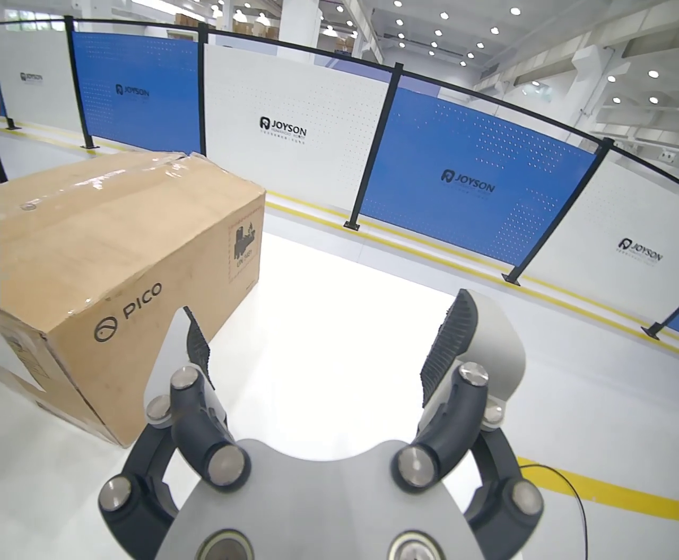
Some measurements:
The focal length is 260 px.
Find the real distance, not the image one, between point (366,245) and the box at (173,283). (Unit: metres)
Around 1.88 m.
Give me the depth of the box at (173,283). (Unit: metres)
Around 0.24 m.
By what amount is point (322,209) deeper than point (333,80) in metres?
Around 0.61 m.
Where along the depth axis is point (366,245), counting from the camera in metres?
Around 2.05 m.
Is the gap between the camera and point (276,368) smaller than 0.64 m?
Yep.
